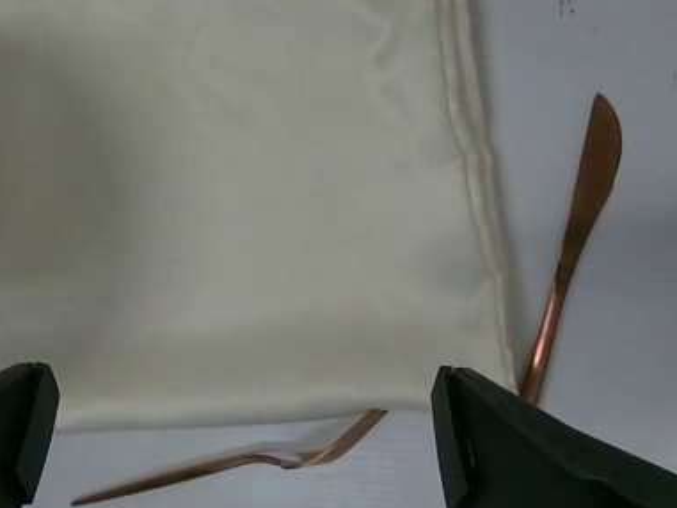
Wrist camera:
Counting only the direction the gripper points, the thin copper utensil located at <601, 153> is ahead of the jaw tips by 148 mm.
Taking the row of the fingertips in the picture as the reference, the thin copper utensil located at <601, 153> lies above it.
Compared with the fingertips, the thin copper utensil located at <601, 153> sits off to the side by 143 mm right.
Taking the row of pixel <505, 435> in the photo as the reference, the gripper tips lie above it.
